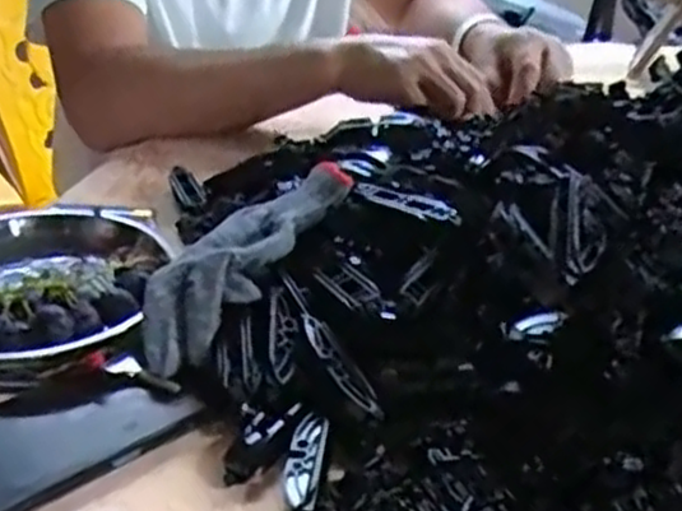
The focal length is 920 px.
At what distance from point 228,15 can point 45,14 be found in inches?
9.45

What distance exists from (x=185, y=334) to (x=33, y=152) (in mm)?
1183

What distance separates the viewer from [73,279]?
543 millimetres

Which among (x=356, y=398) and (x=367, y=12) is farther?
(x=367, y=12)

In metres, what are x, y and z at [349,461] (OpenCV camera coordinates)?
(0.004, 0.105, 0.469)

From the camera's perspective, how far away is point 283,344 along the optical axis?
1.660 ft

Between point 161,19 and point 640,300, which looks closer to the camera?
point 640,300

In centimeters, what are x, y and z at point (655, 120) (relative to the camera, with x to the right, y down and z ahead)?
(17.1, -7.4, 53.0)

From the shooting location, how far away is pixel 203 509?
17.31 inches

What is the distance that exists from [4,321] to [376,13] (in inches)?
31.27

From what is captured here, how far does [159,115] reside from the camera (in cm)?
82.8

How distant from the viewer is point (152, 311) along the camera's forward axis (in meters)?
0.513

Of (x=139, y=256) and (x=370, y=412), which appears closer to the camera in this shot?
(x=370, y=412)

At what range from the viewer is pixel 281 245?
548 mm

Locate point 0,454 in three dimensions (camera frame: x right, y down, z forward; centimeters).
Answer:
(-17.4, 10.2, 45.3)

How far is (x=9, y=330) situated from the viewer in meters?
0.525

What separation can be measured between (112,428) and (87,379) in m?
0.049

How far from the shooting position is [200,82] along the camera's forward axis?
0.828 meters

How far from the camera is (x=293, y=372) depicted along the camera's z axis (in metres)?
0.493

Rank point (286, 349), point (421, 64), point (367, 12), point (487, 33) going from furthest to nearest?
point (367, 12) → point (487, 33) → point (421, 64) → point (286, 349)

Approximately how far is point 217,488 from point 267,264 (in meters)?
0.154

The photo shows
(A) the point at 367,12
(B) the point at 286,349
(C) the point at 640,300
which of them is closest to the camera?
(C) the point at 640,300

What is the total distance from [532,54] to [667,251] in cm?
46.3
